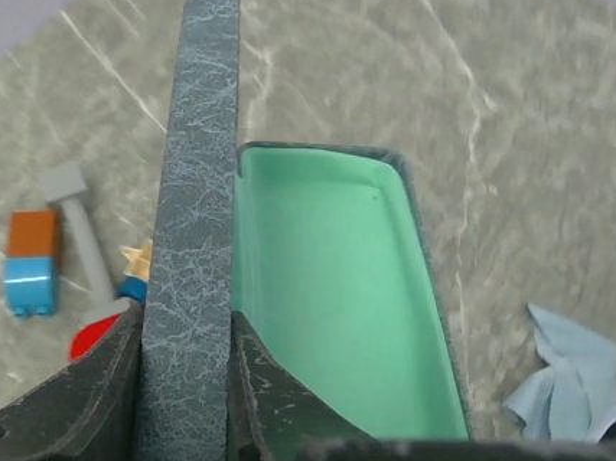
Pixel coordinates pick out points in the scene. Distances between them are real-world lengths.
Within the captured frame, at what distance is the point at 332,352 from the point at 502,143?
0.383 m

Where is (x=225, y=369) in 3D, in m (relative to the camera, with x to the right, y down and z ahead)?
(-0.015, 0.025, 0.109)

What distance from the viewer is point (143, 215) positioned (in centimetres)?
47.0

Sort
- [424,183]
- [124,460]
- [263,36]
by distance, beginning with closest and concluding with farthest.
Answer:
[124,460] → [424,183] → [263,36]

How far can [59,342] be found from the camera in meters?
0.410

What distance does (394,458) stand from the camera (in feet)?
0.112

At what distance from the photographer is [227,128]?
0.149 meters

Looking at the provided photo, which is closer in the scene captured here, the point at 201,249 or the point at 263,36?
the point at 201,249

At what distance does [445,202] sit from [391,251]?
285mm

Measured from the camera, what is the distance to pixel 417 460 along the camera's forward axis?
34mm

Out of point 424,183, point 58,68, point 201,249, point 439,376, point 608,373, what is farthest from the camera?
point 58,68

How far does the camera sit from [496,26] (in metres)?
0.612

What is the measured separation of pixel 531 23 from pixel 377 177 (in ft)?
1.477

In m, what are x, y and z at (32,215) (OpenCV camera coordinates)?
(-0.197, -0.011, 0.424)

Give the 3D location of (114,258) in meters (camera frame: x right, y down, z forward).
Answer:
(-0.144, 0.021, 0.448)

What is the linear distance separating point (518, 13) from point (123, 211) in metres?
0.417

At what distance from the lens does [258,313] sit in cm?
20.4

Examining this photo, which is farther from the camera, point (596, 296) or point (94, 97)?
point (94, 97)

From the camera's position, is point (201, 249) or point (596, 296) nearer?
point (201, 249)

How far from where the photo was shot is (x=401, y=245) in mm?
227

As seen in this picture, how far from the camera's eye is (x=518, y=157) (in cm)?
53.0

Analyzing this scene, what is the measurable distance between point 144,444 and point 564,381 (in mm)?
366

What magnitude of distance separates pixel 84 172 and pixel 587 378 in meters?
0.388
